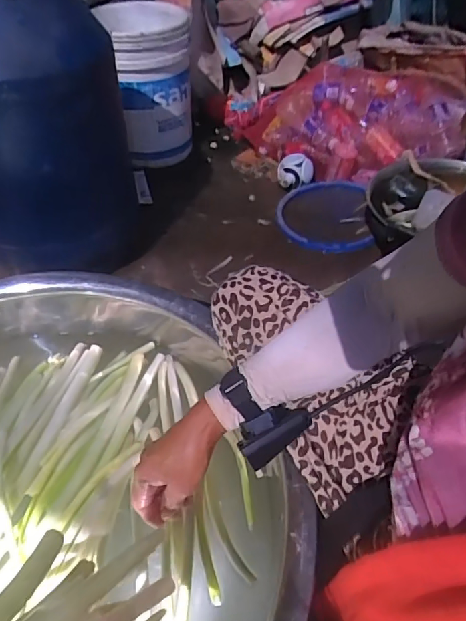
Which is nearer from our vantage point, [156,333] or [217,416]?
[217,416]

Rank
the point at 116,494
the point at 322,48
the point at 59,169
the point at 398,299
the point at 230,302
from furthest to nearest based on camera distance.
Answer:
the point at 322,48 > the point at 59,169 > the point at 116,494 > the point at 230,302 > the point at 398,299

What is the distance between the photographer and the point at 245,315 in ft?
1.74

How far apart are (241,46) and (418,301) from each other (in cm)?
162.0

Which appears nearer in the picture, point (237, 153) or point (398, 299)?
point (398, 299)

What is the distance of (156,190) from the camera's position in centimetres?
137.6

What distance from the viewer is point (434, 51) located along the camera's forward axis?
162.3cm

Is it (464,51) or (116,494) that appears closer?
(116,494)

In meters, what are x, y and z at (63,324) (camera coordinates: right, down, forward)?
(-0.301, 0.027, 0.826)

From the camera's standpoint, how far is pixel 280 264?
3.844ft

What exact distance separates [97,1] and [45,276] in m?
0.96

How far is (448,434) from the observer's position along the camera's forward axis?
296mm

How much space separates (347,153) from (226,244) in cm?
43.6

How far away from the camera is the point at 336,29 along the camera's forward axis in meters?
1.72

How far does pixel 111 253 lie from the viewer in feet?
3.69

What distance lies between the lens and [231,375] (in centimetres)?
46.8

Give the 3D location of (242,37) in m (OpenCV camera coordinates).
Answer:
(0.032, -0.955, 1.714)

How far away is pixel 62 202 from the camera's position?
0.95m

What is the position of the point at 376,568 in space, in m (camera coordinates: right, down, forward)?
(0.103, 0.186, 0.324)

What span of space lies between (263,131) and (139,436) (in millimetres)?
1128

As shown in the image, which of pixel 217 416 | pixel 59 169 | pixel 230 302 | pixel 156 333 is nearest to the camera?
pixel 217 416

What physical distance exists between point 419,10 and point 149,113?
4.224 feet

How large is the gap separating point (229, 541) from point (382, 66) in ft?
5.49
